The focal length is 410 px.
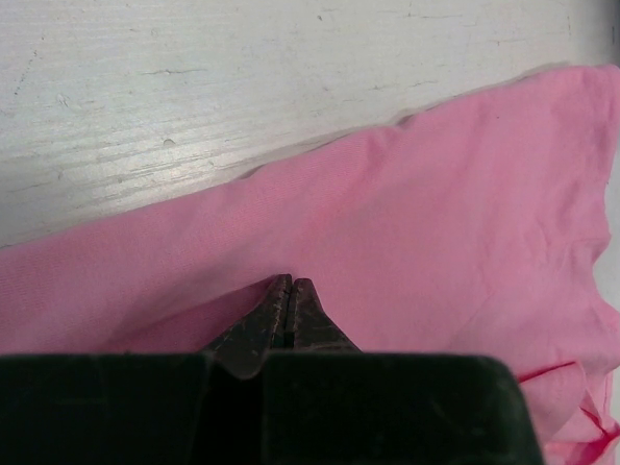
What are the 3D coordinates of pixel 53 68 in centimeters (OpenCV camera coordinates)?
(-7.1, -4.5, 11.2)

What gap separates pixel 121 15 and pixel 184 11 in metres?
0.02

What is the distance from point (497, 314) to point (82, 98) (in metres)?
0.21

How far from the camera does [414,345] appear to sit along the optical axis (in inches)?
7.16

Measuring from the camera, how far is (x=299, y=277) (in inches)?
5.58

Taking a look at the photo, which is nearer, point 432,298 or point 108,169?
point 108,169

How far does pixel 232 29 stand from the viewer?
5.52 inches

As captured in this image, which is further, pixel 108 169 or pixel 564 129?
pixel 564 129

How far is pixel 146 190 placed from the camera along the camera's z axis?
0.13m

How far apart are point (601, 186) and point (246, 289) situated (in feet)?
0.78

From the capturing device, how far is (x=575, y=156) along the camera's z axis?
0.24 m

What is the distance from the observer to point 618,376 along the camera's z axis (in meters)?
0.32

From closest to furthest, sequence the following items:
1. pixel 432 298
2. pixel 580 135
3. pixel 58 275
1. pixel 58 275
2. pixel 432 298
3. pixel 580 135

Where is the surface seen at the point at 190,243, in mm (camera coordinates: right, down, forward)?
(-37, 3, 126)

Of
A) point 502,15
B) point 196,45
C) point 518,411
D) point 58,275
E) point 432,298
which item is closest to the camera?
point 518,411

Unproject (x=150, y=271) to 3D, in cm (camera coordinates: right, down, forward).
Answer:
(-4.7, 1.2, 12.0)

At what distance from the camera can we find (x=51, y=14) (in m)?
0.11

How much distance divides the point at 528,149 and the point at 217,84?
0.18m

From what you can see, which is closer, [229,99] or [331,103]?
[229,99]

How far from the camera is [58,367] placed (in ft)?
0.11

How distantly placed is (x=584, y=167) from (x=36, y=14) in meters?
0.28

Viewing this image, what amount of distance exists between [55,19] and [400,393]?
13.2 cm

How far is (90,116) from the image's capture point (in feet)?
0.39
